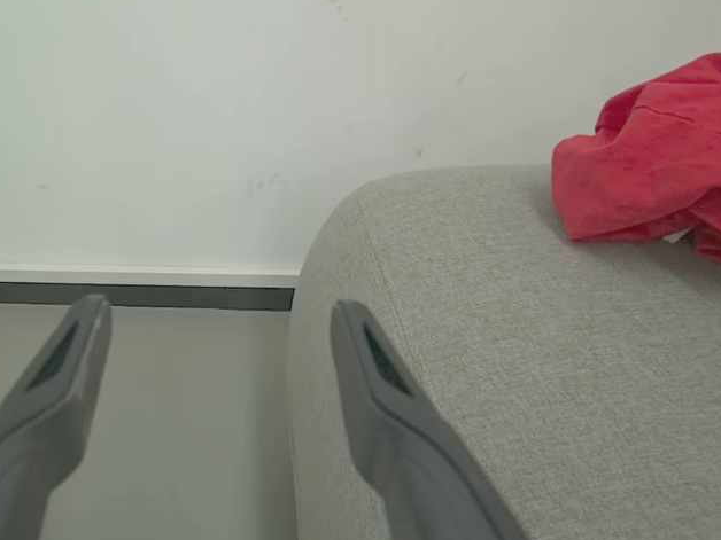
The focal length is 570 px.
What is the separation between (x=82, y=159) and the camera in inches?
25.87

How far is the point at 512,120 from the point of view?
2.413 feet

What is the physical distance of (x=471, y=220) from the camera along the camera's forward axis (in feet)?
1.323

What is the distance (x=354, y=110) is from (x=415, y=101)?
0.235 feet

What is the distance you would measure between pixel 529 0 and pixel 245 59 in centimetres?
31.3

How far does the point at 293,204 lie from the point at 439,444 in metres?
0.686

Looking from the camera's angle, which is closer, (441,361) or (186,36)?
(441,361)

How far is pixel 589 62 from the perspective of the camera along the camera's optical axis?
710mm

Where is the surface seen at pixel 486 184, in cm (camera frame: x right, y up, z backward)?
(9.0, 6.4, -45.1)

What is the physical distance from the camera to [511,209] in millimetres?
410

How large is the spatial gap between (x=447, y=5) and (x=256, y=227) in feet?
1.129

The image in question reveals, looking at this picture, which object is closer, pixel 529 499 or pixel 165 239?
pixel 529 499

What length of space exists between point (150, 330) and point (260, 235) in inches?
8.20

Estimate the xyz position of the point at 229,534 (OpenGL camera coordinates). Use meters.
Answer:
(-0.129, -0.267, -0.542)

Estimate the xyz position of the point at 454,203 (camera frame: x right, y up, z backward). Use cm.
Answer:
(6.4, 4.7, -42.5)

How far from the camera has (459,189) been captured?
44.5 centimetres

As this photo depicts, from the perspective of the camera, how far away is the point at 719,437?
25.1 cm

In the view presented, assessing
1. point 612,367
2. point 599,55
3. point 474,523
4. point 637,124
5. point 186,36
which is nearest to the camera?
point 474,523

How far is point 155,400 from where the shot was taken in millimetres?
661

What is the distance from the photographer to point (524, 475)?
0.807 feet

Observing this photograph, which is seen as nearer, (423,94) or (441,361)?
(441,361)

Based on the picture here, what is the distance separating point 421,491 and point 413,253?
1.024 ft

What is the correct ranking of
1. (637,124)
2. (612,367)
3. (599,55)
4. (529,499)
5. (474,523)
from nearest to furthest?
(474,523)
(529,499)
(612,367)
(637,124)
(599,55)
